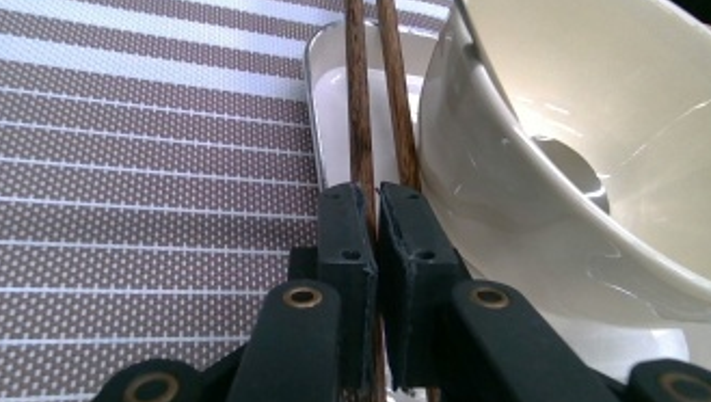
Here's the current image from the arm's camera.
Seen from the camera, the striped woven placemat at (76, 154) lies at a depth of 5.2 in.
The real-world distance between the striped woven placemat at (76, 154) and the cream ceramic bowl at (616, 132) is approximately 7.5 in.
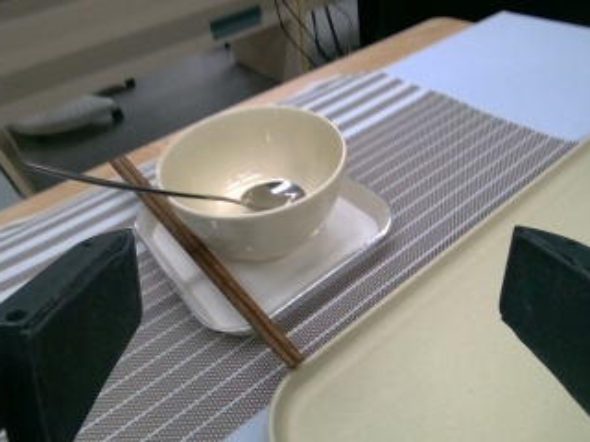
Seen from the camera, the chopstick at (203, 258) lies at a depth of 9.9 in.
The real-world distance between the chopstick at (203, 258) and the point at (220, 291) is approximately 1.1 in.
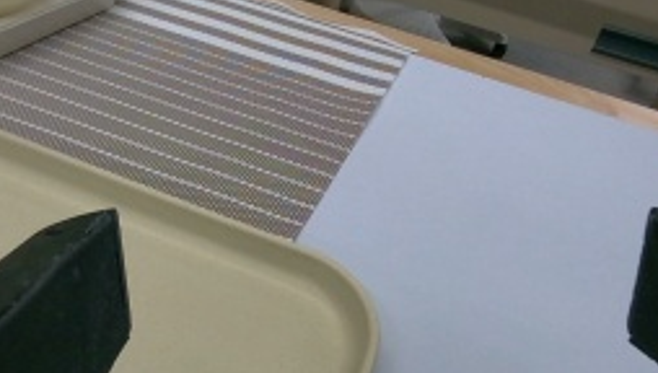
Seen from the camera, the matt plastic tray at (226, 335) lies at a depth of 6.9 in.
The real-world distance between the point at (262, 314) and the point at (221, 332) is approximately 0.6 in.
